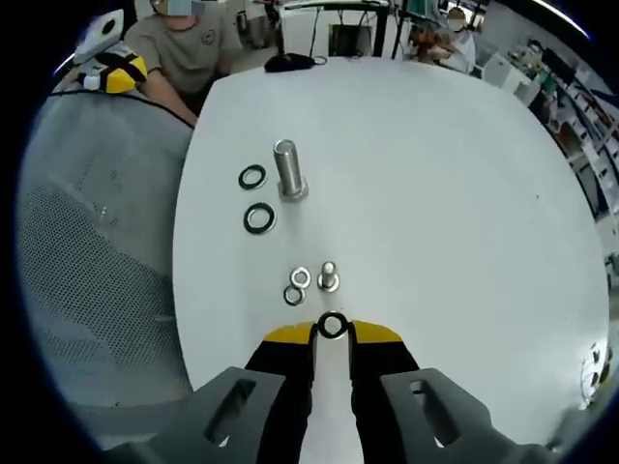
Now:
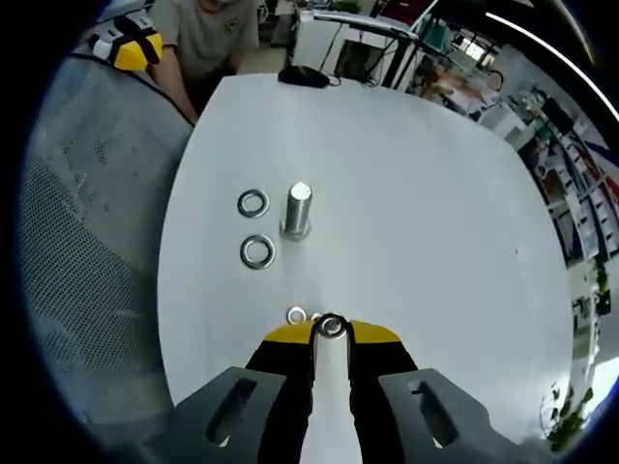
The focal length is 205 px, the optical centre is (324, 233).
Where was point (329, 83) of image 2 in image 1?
[315, 63]
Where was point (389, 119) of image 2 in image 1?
[379, 83]
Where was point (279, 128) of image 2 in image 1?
[271, 110]
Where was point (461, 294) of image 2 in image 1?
[482, 241]
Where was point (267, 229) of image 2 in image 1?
[267, 196]
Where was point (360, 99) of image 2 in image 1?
[348, 71]
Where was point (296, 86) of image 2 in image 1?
[283, 72]
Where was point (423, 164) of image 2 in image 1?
[420, 118]
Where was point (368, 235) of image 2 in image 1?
[369, 187]
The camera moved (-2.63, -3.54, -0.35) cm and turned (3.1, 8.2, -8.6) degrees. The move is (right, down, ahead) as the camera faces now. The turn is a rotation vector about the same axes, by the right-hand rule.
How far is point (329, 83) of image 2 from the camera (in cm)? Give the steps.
In image 1: (315, 63)
Lens distortion: too large to triangulate
Depth ~ 38.3 cm
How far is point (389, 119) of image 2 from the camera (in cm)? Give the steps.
In image 1: (379, 83)
Lens distortion: too large to triangulate
Depth ~ 35.9 cm
